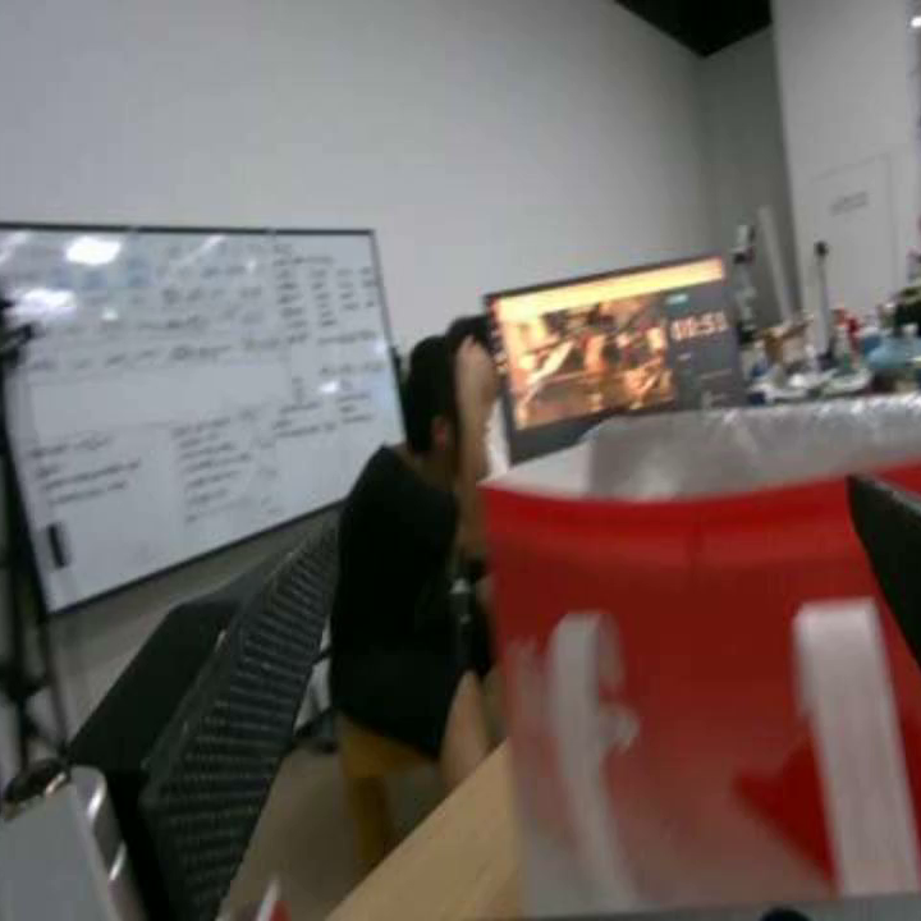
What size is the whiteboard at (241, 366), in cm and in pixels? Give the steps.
Actual span ≈ 146.3 cm
Edges: (8, 418), (388, 334)
Span in pixels = √((388 − 8)² + (418 − 334)²) = 389 px
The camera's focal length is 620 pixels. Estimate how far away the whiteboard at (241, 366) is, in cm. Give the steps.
Distance = focal length × actual span / span in pixels = 620 × 146.3 / 389 = 233.2 cm
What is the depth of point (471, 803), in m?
0.67
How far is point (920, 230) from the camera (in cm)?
504.2
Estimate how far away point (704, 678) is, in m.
0.25
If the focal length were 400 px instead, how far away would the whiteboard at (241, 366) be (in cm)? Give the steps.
Distance = focal length × actual span / span in pixels = 400 × 146.3 / 389 = 150.4 cm
